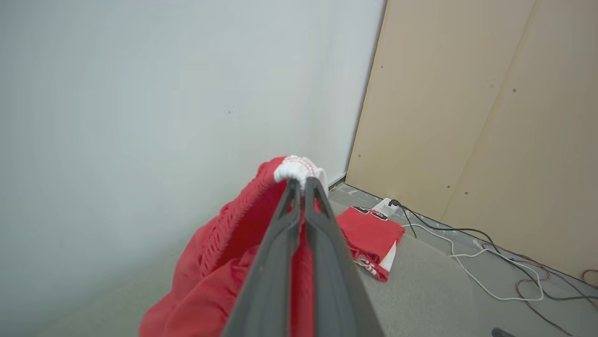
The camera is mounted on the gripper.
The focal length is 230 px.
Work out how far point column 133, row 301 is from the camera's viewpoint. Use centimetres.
30.4 centimeters.
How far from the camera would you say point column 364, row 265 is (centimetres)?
42.7 centimeters.
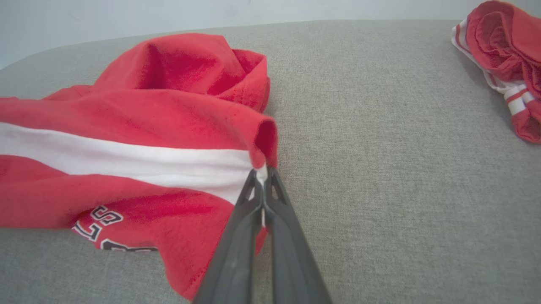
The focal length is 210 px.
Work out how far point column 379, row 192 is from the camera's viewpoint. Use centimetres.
12.0 centimeters.
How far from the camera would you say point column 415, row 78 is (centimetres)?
18.1 centimeters.
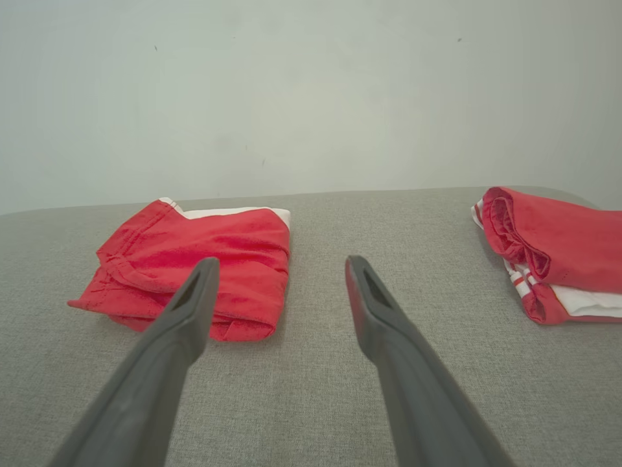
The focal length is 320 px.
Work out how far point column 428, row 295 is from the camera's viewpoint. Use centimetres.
26.2 centimeters.
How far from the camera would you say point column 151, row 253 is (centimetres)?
25.1 centimeters.
